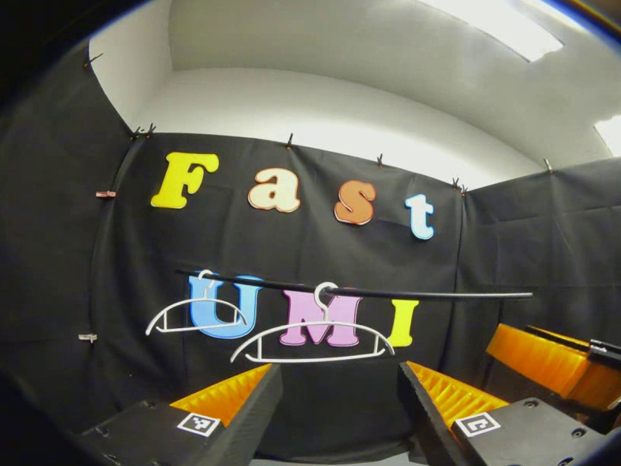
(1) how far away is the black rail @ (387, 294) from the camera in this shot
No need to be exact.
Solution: 0.42 m
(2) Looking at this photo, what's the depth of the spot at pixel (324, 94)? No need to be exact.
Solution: 1.88 m
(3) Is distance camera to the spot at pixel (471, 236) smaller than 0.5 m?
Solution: No
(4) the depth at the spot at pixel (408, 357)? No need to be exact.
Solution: 0.93 m
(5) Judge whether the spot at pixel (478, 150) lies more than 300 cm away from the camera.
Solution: No
